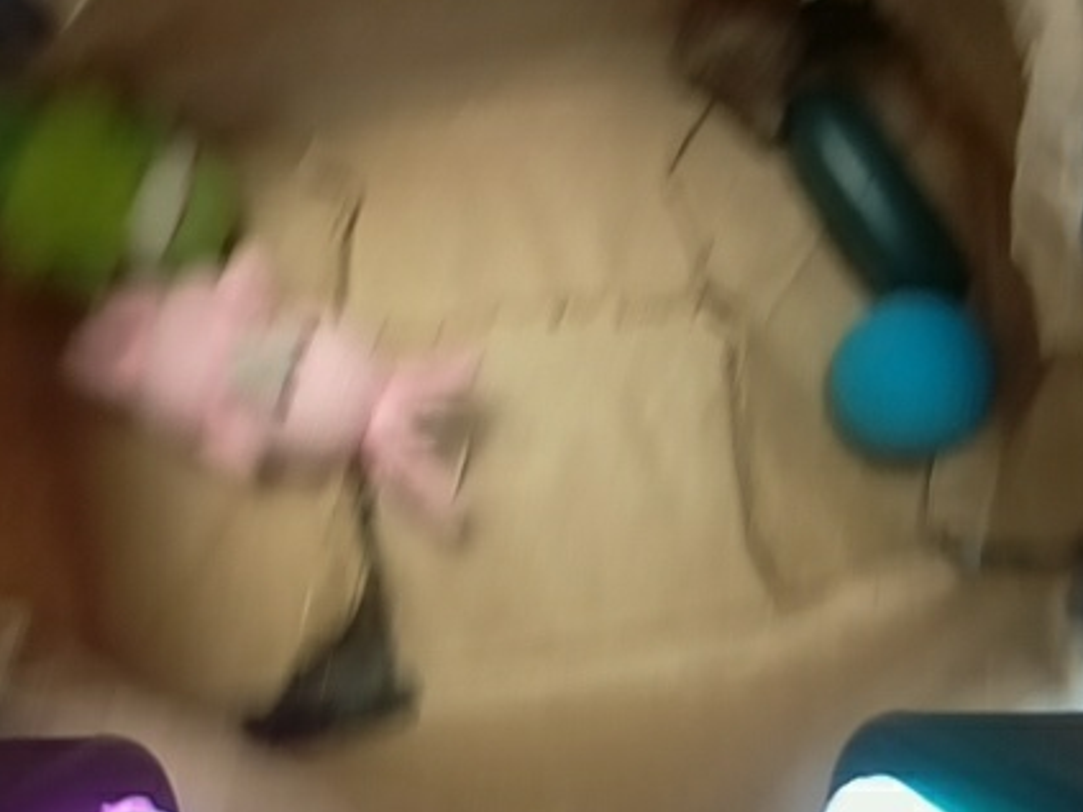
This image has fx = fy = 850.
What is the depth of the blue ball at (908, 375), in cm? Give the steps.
Physical span ~ 4.4 cm
Endpoints: (908, 293), (908, 462)
Span in the image = 462 - 293 = 169 px
Depth = focal length * physical span / span in the image = 850 * 4.4 / 169 = 22.1 cm
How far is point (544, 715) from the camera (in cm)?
23.3
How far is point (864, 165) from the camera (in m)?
0.227
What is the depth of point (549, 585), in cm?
23.5
